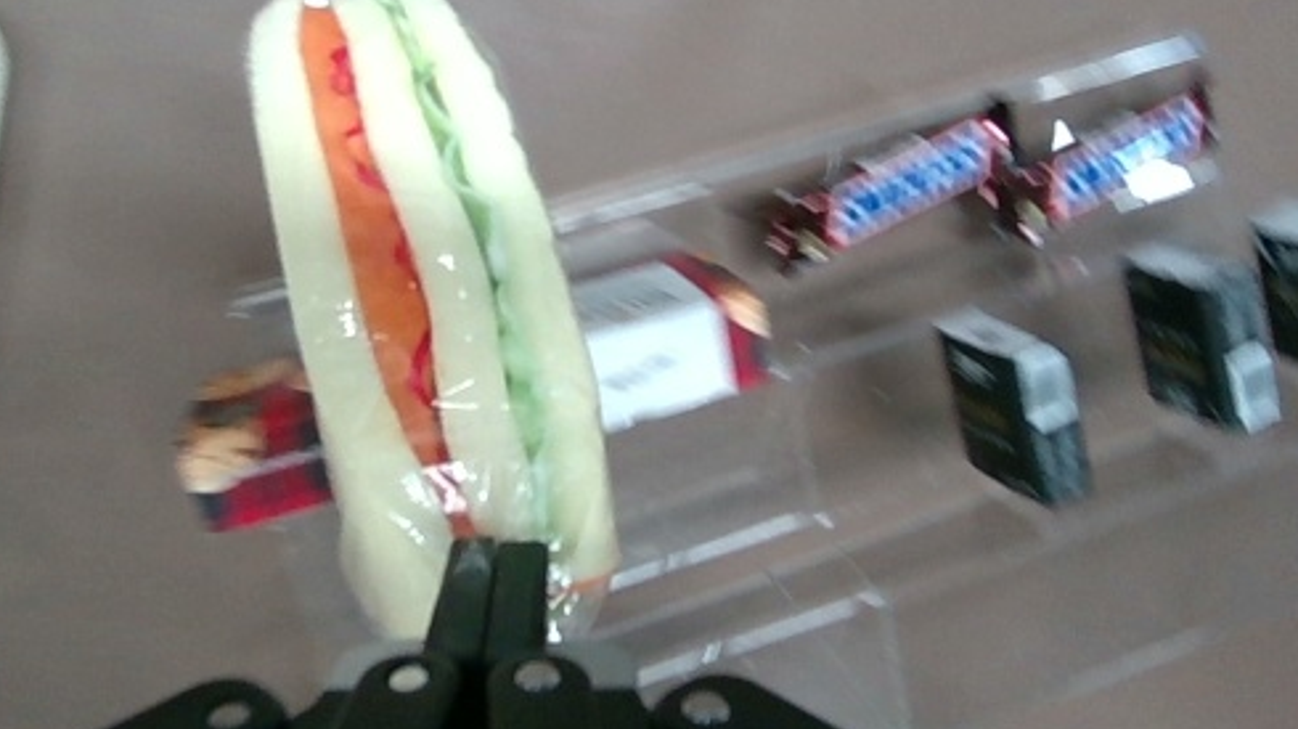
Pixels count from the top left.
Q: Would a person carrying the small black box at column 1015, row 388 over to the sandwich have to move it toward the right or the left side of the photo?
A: left
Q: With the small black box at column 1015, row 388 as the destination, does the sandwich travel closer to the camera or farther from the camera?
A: farther
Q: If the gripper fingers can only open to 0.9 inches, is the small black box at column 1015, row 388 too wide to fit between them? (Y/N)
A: Y
